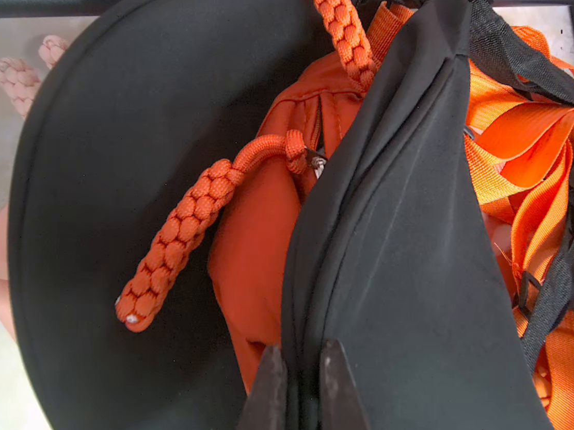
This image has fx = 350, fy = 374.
**Tell me the distance from the viewpoint to the surface at <81, 270>. Use mm. Just the number.**
115

**camera to the surface at <354, 134> distance pls
Use mm. Just the number.**
104

**What depth does the camera see the surface at <192, 247> at? Use mm. Just the number.**
117

**how far away is the surface at <81, 174> from the camera in this shot
Use mm. Just the number.**
112

**How far is the surface at <81, 174> away from the surface at <354, 134>? Use mm. Just the number.**
88

